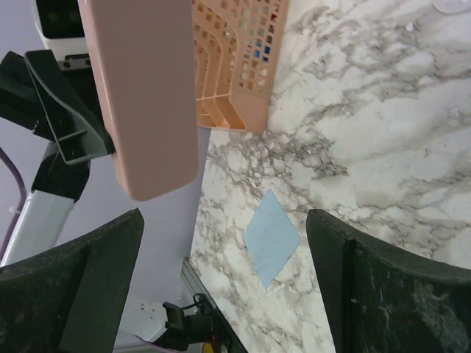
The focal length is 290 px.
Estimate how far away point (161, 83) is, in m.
0.211
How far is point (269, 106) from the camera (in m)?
0.589
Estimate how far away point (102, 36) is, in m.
0.179
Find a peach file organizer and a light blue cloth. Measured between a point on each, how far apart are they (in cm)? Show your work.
Peach file organizer: pixel (140, 40), depth ≈ 19.2 cm
Light blue cloth: pixel (270, 237), depth ≈ 53.4 cm
Offset across the image ≈ 23.8 cm
Depth offset = 53.4 − 19.2 = 34.2 cm
Distance = √(offset across the image² + depth offset²) = √(23.8² + 34.2²) = 41.7 cm
